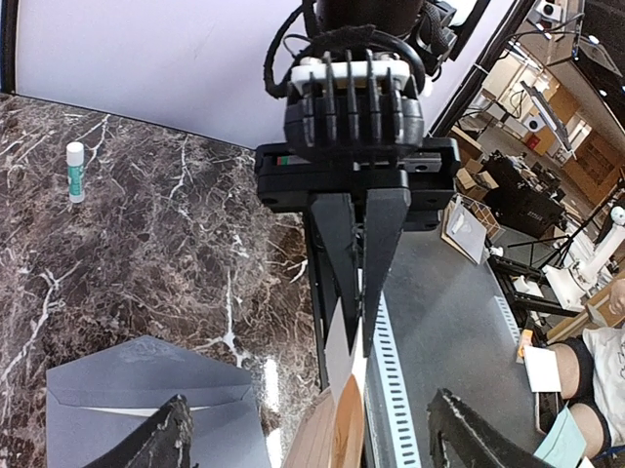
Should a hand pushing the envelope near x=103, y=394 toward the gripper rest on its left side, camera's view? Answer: yes
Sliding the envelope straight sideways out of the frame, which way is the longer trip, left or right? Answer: right
